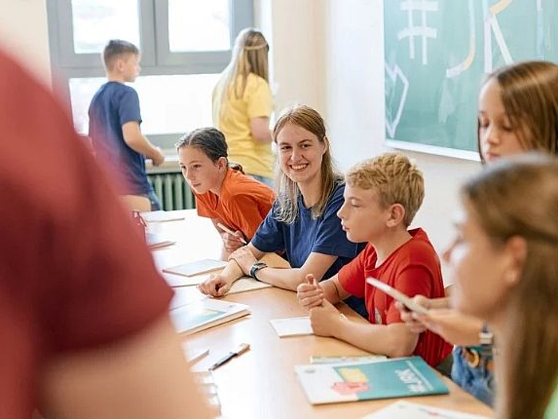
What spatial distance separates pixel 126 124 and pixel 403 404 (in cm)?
324

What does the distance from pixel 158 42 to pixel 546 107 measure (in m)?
4.11

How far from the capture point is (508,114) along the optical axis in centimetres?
182

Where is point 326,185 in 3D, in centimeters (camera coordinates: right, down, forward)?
(16, -8, 272)

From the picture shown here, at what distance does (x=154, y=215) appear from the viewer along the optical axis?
13.3ft

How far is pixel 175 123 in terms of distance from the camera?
5697 mm

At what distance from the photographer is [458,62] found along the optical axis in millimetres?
3645

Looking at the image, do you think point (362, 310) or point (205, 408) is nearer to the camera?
point (205, 408)

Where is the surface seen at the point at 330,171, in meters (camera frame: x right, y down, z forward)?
(0.17, -0.13, 2.73)

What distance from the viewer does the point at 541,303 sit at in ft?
3.68

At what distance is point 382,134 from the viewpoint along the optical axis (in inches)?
180

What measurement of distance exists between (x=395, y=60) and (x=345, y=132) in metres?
0.90

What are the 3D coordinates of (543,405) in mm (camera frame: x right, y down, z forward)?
(371, 274, 1141)

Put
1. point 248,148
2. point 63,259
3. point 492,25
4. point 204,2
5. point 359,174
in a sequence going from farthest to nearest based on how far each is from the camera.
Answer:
point 204,2 → point 248,148 → point 492,25 → point 359,174 → point 63,259

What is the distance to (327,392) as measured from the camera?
1.66m

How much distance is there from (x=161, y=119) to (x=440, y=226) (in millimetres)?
2451

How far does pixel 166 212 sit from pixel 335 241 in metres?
1.72

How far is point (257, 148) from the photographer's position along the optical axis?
15.1ft

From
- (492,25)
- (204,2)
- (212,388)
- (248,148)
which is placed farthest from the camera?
(204,2)

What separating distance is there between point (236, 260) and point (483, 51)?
1.46 metres

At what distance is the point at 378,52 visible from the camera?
458 centimetres

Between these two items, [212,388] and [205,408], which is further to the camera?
[212,388]

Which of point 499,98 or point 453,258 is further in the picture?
point 499,98
